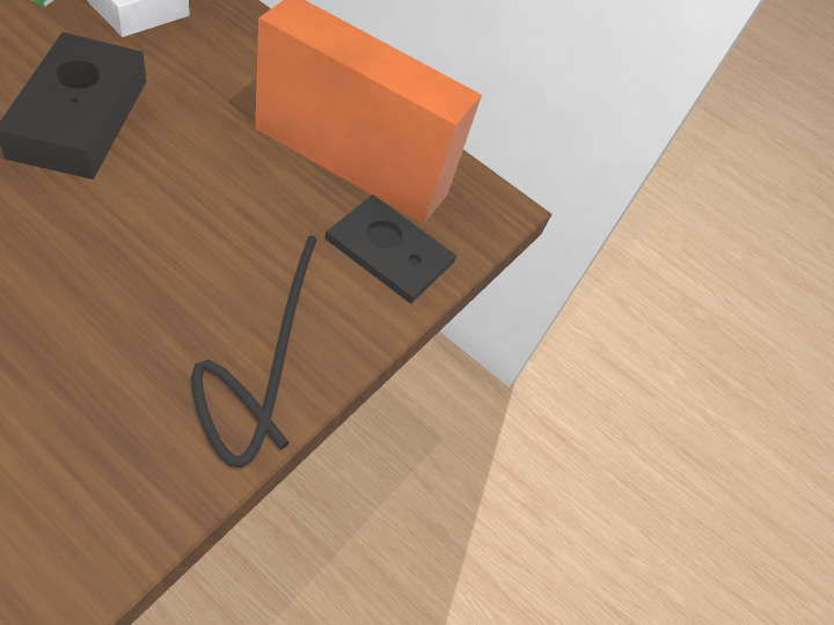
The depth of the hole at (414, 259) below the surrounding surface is 0.5 cm.
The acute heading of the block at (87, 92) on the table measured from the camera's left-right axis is 83 degrees.
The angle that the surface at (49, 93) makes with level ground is 0 degrees.
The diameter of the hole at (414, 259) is 0.9 cm.
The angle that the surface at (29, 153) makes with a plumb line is 0 degrees.
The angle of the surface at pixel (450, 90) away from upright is 90 degrees.
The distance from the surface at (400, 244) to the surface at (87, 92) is 25.1 cm.
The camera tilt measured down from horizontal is 54 degrees.
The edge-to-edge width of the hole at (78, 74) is 3.1 cm.
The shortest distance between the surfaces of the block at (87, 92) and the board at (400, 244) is 16.9 cm.
